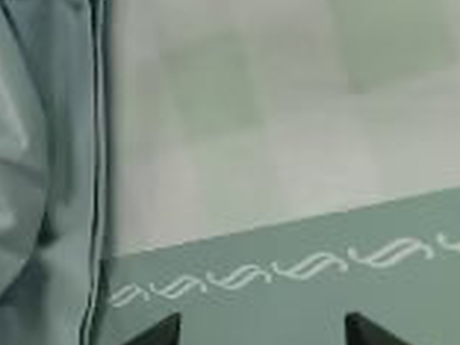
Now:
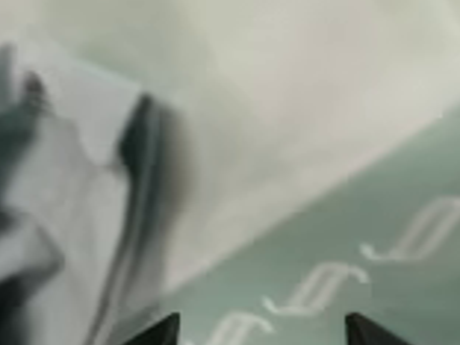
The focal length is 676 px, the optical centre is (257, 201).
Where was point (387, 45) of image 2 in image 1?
out of view
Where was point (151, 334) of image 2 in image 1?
on the gripper
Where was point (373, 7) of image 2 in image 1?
out of view
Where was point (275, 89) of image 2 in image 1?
out of view
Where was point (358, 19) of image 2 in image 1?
out of view
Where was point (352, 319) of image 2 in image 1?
on the gripper
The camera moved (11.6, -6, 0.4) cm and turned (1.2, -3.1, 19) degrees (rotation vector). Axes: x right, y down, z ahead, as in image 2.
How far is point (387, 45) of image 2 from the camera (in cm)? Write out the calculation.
Same point in image 1: out of view, so can't triangulate
Depth ≈ 15.4 cm
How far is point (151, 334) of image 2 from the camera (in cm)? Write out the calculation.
Same point in image 1: it moves with the camera, so can't triangulate
Depth ≈ 17.5 cm
